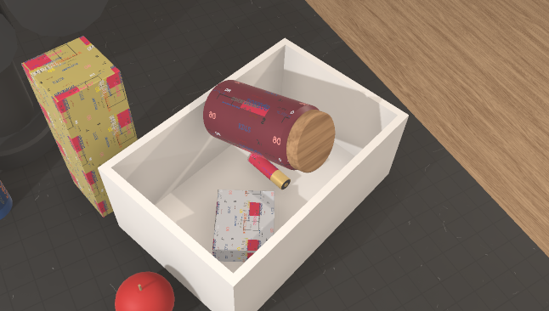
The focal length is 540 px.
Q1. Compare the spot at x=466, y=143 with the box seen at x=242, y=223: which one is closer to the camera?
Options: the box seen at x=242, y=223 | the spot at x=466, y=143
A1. the box seen at x=242, y=223

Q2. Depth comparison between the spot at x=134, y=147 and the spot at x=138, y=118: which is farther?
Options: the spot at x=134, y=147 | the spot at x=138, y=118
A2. the spot at x=138, y=118

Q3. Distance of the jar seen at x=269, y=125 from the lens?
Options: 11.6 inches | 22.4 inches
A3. 22.4 inches

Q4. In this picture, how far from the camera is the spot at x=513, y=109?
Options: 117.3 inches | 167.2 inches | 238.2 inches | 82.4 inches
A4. 82.4 inches

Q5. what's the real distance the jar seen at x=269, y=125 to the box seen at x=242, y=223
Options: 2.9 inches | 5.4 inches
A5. 5.4 inches

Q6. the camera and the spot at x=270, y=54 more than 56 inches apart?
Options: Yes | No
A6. No

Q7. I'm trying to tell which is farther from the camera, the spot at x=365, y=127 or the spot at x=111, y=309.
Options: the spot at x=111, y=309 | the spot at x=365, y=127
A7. the spot at x=365, y=127

